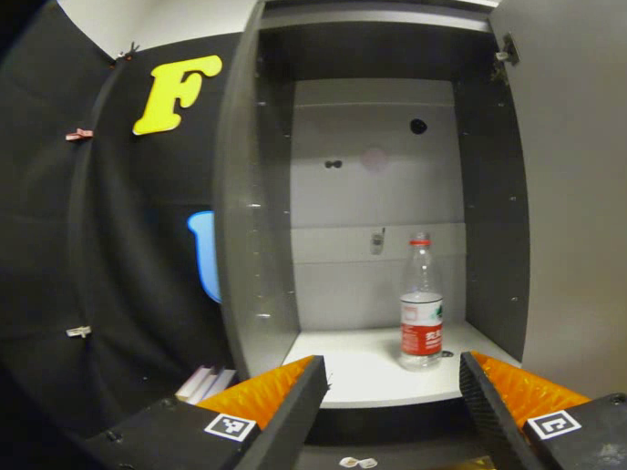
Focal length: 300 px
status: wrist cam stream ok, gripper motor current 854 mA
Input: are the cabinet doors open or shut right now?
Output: open
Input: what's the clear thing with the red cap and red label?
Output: It's a plastic water bottle.
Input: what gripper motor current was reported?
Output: 854 mA
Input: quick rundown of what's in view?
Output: A grey cabinet with a plastic bottle in it, black fabric with a yellow letter F and a blue shape, some clips, and two gripper fingers with orange pads and square markers.
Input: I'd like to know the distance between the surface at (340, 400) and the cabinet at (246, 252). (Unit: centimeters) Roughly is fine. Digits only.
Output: 24
